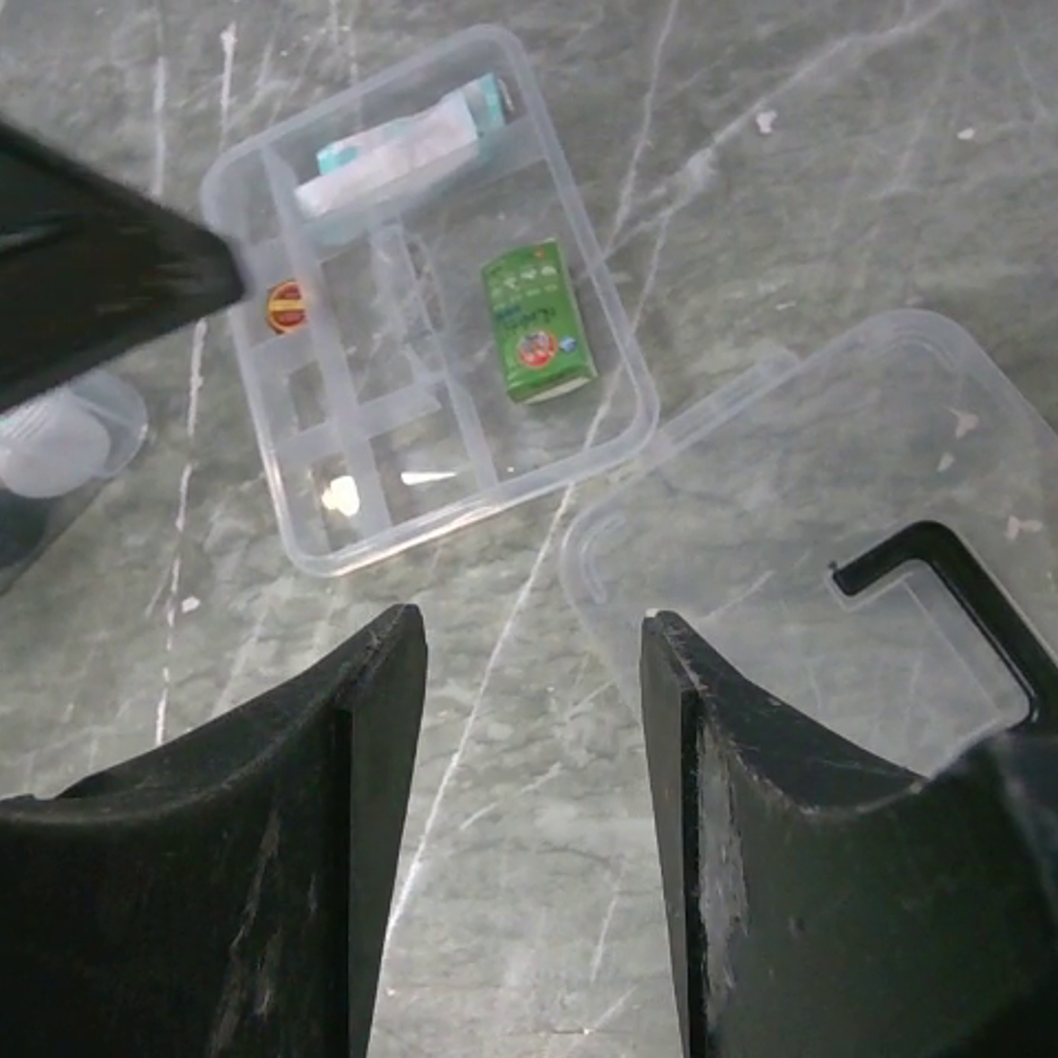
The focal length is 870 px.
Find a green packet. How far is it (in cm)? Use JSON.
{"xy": [541, 340], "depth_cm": 33.0}
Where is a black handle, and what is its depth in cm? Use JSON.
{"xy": [929, 541], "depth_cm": 28.3}
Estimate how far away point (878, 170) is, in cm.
33.5
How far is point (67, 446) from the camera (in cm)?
37.2
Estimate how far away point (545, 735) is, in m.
0.326
